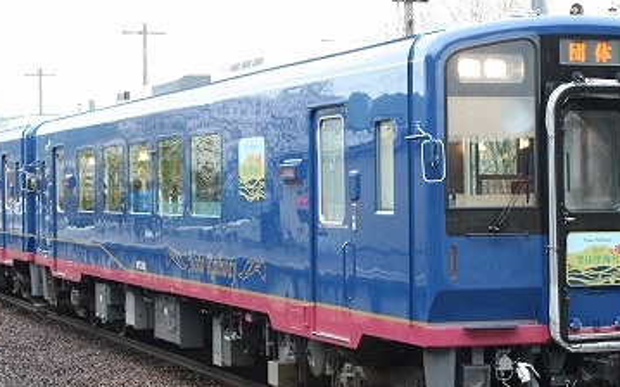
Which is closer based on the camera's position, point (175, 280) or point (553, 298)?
point (553, 298)

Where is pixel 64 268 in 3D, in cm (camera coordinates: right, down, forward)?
(-338, 104, 1926)

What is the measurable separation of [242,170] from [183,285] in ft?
7.16

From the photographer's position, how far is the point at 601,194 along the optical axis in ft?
29.9

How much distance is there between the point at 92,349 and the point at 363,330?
8023mm

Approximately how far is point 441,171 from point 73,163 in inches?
426

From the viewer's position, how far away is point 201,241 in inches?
527

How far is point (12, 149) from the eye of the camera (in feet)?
75.0

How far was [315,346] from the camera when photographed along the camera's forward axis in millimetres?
11058

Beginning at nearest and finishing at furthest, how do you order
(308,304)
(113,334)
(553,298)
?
(553,298) → (308,304) → (113,334)

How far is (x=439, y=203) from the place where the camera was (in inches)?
345

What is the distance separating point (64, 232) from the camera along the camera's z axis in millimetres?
19139

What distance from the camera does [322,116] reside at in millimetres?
10605

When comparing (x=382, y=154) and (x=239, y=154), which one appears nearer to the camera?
(x=382, y=154)

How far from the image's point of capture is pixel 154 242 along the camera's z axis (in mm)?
14928

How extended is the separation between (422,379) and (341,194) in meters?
1.60

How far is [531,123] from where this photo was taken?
892 centimetres

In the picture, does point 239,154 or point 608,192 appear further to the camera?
point 239,154

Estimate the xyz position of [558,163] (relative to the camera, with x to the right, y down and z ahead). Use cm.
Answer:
(159, -19, 886)

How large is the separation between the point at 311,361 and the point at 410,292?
2363 millimetres

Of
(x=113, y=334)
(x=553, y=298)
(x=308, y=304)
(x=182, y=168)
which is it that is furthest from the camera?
(x=113, y=334)

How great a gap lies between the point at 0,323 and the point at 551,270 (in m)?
13.3

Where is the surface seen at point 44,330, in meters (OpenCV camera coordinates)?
(-3.70, 1.91, 19.45)
